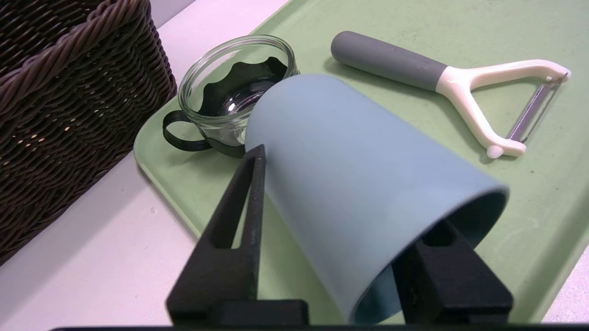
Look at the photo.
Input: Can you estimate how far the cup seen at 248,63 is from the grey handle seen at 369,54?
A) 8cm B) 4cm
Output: A)
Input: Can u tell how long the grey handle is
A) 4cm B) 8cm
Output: B)
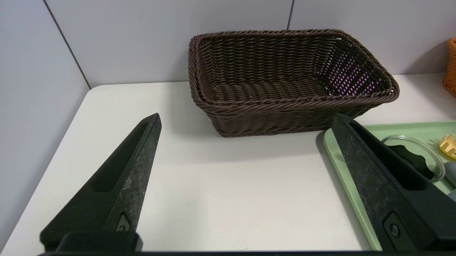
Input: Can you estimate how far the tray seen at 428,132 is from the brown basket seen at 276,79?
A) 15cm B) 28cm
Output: B)
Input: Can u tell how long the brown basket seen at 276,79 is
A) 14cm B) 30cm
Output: B)
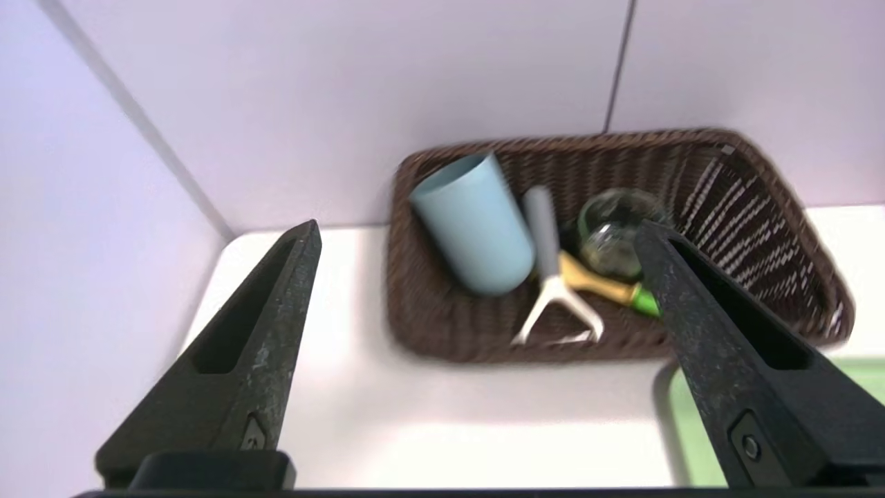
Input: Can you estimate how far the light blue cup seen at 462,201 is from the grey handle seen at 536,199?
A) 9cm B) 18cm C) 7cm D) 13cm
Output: A)
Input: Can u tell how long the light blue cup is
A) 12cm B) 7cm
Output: A)
